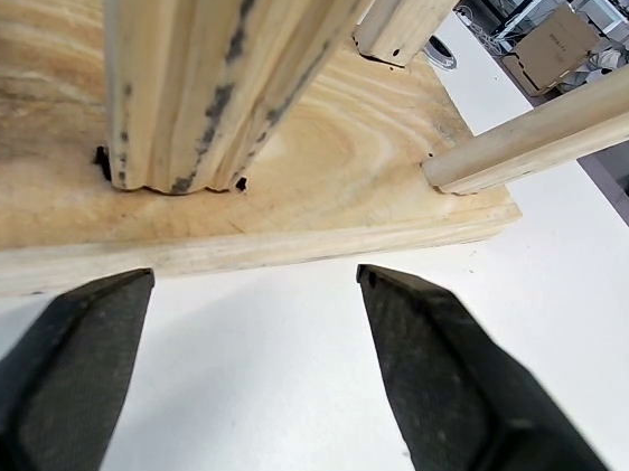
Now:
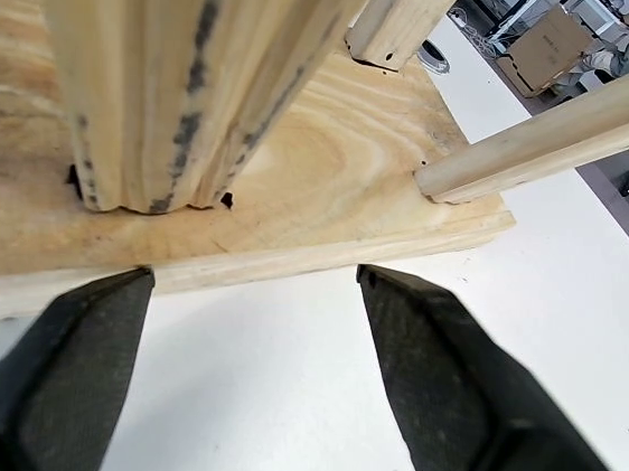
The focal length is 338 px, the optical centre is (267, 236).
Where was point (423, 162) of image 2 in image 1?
[430, 154]
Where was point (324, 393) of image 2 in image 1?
[329, 390]
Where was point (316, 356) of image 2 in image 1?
[321, 353]
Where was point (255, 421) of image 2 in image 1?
[260, 417]
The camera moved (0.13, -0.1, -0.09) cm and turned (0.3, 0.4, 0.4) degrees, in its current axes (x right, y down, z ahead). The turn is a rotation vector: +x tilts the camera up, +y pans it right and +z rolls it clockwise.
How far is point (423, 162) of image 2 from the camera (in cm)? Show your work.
Same point in image 1: (430, 154)
Lens distortion: small
Without the rotation = (430, 154) rotated by (-0.3, -0.4, -0.4) degrees = (426, 155)
Shift in y = 155 - 162 = -7 px, too small to triangulate
Depth by eye ~ 20.6 cm
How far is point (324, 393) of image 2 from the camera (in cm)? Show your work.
Same point in image 1: (329, 390)
Lens distortion: small
Without the rotation = (329, 390) rotated by (-0.3, -0.4, -0.4) degrees = (328, 392)
Shift in x = 328 - 324 = 4 px, too small to triangulate
Depth by eye ~ 13.3 cm
